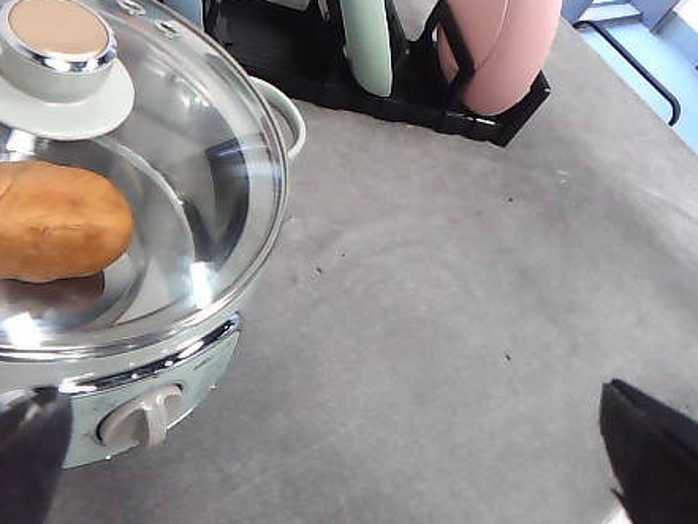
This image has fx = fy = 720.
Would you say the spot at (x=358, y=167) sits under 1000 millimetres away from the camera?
yes
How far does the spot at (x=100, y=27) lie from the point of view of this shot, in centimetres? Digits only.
30.2
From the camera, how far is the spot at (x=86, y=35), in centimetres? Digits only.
29.6
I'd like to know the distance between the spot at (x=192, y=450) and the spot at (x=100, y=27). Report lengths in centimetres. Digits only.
24.0
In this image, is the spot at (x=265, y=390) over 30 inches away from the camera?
no
